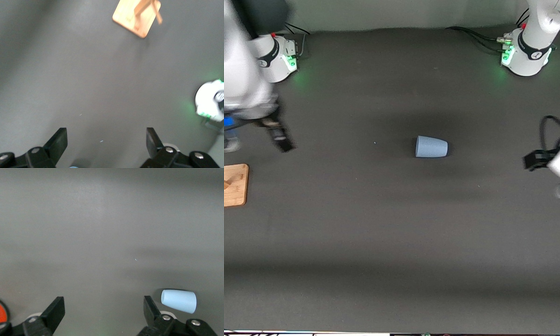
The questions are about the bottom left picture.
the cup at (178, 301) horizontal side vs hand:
right
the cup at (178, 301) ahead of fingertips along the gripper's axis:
301 millimeters
